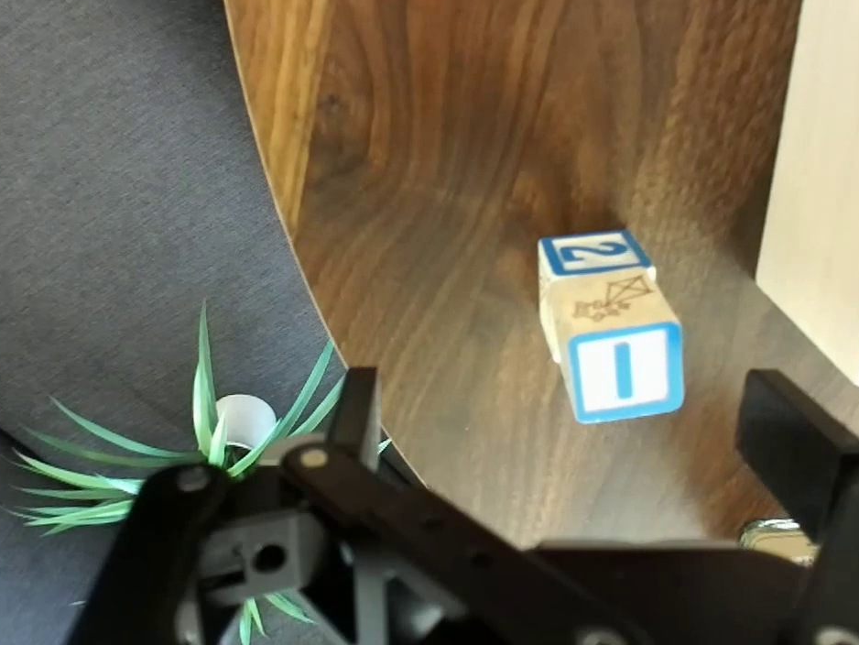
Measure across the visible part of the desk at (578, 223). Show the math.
Physical size: about 15.7 cm
Endpoints: (324, 319), (774, 150)
Size in the image = sqrt((774 - 324)^2 + (319 - 150)^2) = 481 px
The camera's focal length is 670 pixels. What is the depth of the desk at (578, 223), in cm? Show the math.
Distance = focal length * physical size / size in the image = 670 * 15.7 / 481 = 21.9 cm
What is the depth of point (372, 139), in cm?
20.5
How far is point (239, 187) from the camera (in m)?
0.872
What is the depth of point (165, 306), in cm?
93.9
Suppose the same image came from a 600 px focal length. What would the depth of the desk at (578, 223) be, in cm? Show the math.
Distance = focal length * physical size / size in the image = 600 * 15.7 / 481 = 19.6 cm
